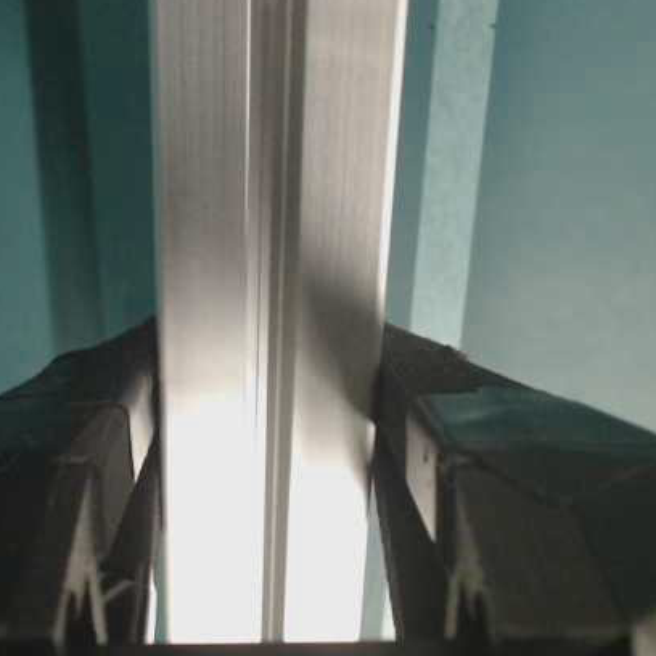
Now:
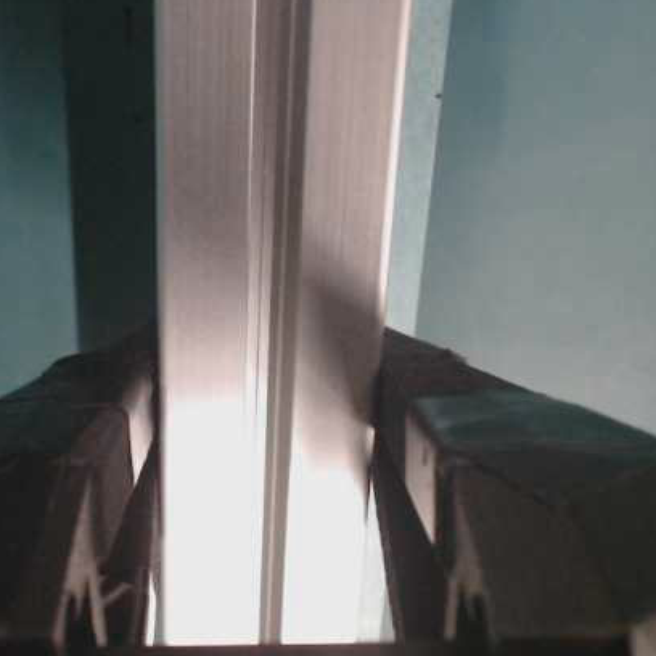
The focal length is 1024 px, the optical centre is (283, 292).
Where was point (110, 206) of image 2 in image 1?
hidden
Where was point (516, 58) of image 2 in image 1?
out of view
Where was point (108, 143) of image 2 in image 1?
hidden
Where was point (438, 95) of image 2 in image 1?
[492, 26]
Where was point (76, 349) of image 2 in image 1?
hidden
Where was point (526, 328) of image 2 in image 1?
[569, 233]
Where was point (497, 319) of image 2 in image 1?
[543, 225]
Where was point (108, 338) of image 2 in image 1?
hidden
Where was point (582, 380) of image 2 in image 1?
[618, 279]
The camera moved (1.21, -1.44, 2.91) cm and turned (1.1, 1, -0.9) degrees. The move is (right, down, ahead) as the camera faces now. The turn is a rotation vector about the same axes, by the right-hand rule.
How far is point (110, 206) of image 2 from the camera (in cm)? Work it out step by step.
Same point in image 1: hidden, so can't triangulate
Estimated depth: about 18.5 cm
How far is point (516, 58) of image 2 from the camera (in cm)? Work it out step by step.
Same point in image 1: out of view, so can't triangulate
Estimated depth: about 17.6 cm
